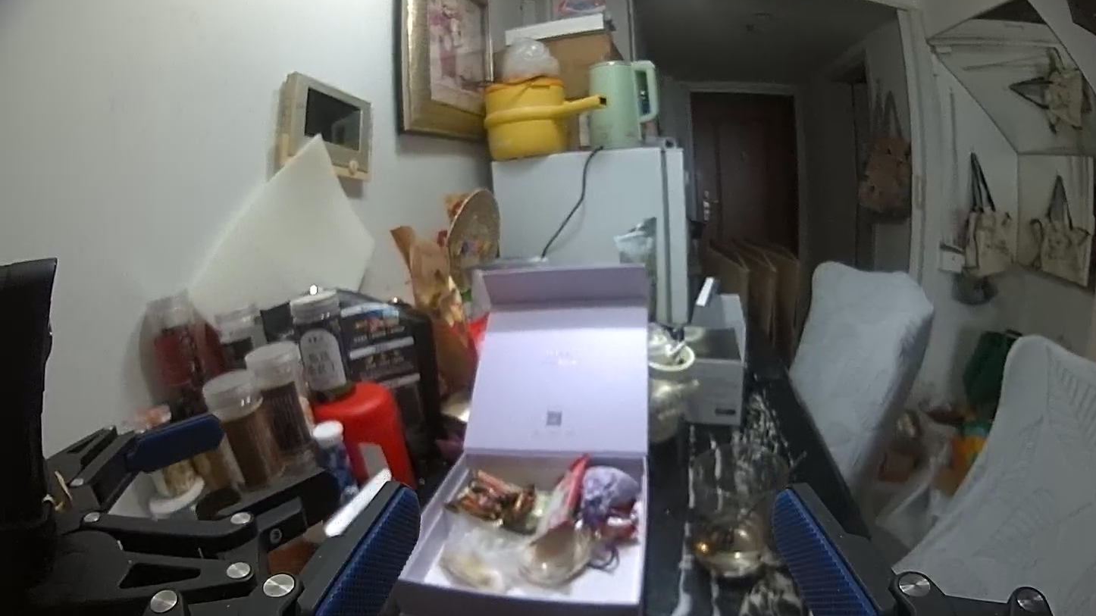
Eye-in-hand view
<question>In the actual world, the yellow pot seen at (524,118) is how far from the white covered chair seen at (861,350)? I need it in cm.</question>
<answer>94 cm</answer>
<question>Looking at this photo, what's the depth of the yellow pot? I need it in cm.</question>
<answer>107 cm</answer>
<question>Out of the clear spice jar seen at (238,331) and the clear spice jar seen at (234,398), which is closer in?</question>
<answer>the clear spice jar seen at (234,398)</answer>
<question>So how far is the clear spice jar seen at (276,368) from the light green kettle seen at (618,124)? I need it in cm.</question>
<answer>101 cm</answer>
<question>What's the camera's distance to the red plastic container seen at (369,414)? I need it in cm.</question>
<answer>46 cm</answer>
